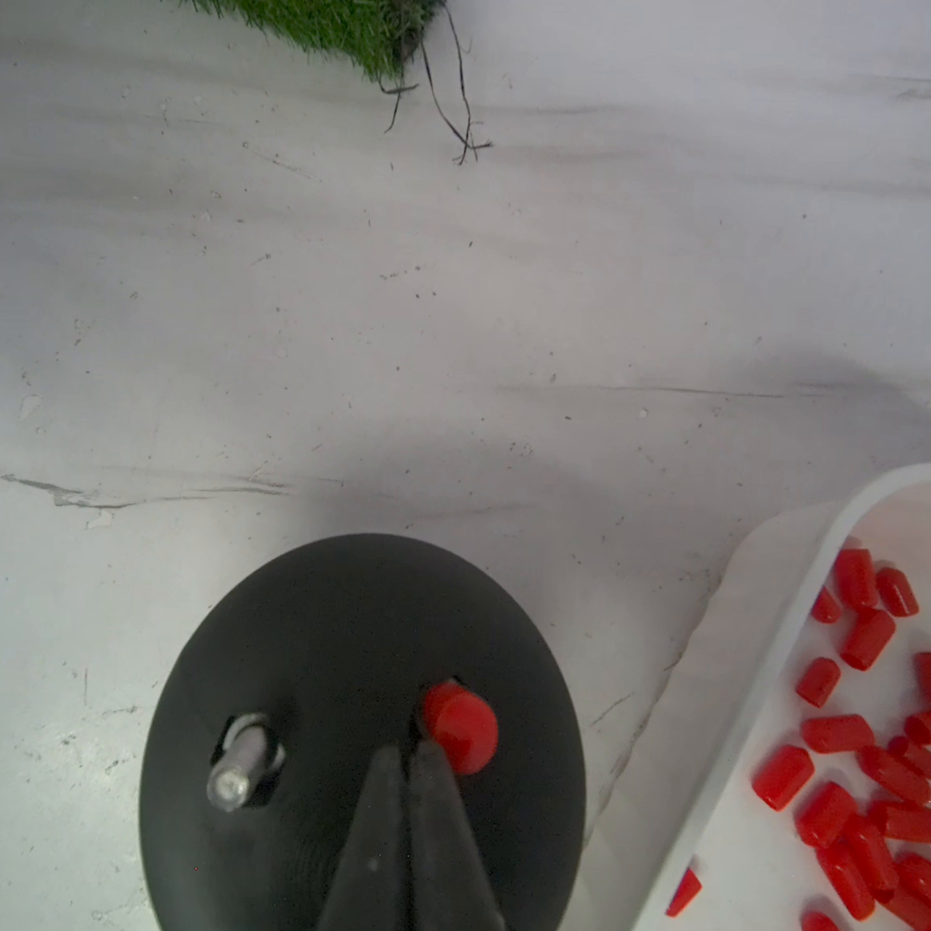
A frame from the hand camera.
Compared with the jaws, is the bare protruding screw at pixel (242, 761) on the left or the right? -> Left.
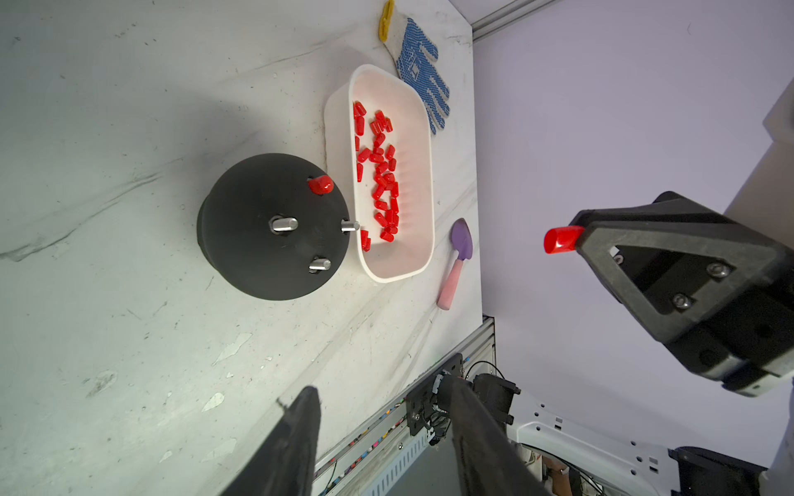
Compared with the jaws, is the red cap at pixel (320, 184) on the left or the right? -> Left.
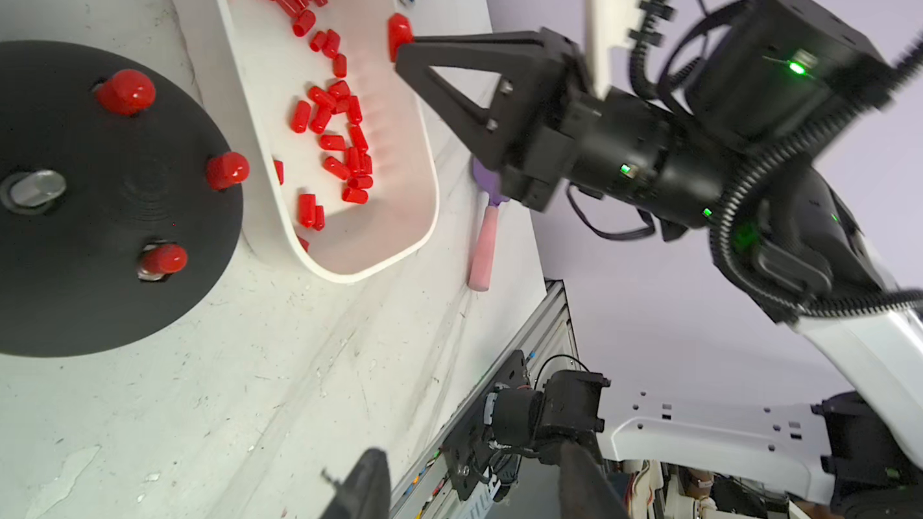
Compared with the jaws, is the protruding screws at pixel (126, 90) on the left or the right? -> Left.
